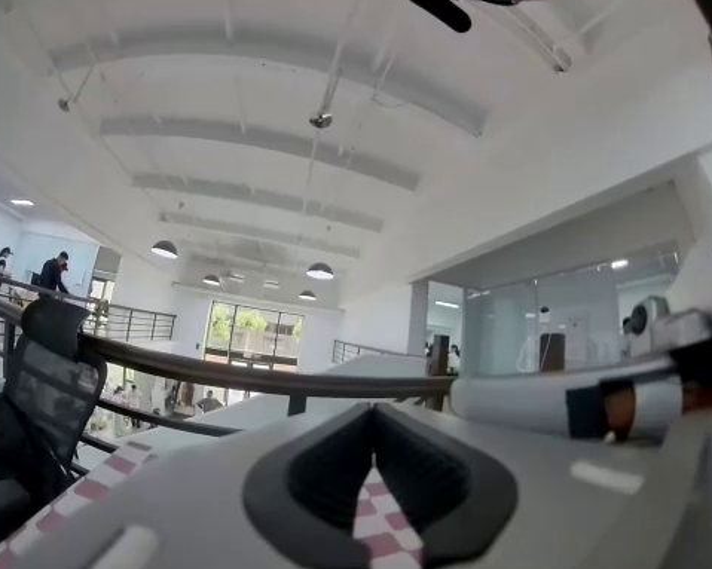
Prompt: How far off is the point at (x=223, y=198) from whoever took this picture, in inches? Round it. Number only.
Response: 148

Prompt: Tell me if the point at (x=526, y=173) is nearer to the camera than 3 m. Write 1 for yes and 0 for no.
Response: 1

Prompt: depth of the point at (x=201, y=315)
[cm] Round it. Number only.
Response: 519

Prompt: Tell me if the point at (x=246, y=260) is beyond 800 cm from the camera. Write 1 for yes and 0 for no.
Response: 0

